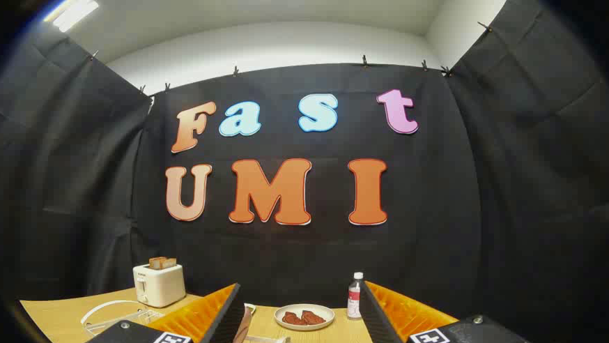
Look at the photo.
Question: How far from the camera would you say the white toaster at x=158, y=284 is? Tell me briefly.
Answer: About 51.1 cm.

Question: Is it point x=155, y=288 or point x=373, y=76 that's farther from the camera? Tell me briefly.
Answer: Point x=373, y=76, I'd say.

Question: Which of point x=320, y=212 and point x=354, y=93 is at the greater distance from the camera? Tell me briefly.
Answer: Point x=354, y=93 is the more distant one.

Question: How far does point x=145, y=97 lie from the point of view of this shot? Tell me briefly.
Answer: Its depth is about 112.0 cm.

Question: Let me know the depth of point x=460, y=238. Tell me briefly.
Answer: 72.9 cm, roughly.

